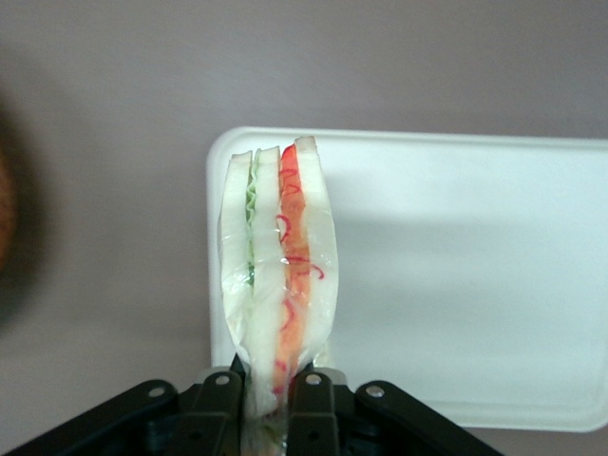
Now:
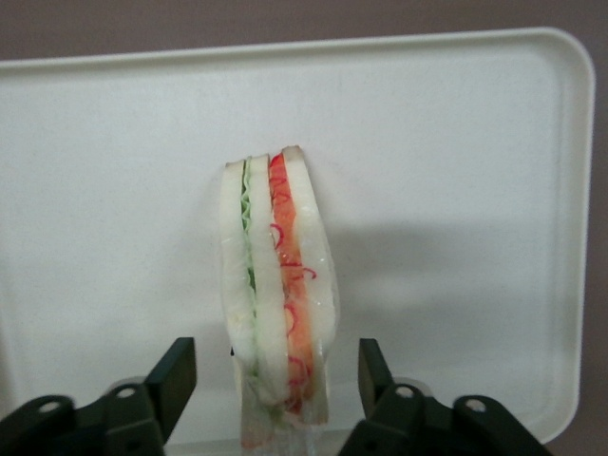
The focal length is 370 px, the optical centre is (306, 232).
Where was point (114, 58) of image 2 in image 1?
[340, 131]
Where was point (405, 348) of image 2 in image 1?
[501, 352]
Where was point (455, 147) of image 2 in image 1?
[564, 218]
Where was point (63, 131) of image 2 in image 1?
hidden
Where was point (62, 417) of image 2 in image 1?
on the gripper
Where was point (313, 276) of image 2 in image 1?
moved
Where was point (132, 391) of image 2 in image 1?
on the gripper
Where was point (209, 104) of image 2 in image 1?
[398, 169]
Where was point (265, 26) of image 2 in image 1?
[447, 120]
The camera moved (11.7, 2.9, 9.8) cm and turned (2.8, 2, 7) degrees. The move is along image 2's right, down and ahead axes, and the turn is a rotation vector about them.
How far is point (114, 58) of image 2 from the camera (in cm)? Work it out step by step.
Match in image 1: (340, 131)
Lens distortion: small
Without the rotation = (340, 131) rotated by (-2.8, -2, -7) degrees = (315, 148)
Disparity in x = 315 − 114 = 201 px
Pixels from centre = 315 − 306 = 9 px
Depth = (focal length × move right − pixels from centre × move ahead) ÷ disparity = (370 × 11.7 − 9 × 9.8) ÷ 201 = (4329 − 88.2) ÷ 201 = 4240.8 ÷ 201 = 21.1 cm
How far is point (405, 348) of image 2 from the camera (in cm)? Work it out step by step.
Match in image 1: (501, 352)
Lens distortion: small
Without the rotation = (501, 352) rotated by (-2.8, -2, -7) degrees = (502, 346)
Disparity in x = 502 − 405 = 97 px
Pixels from centre = 502 − 306 = 196 px
Depth = (focal length × move right − pixels from centre × move ahead) ÷ disparity = (370 × 11.7 − 196 × 9.8) ÷ 97 = (4329 − 1920.8) ÷ 97 = 2408.2 ÷ 97 = 24.8 cm
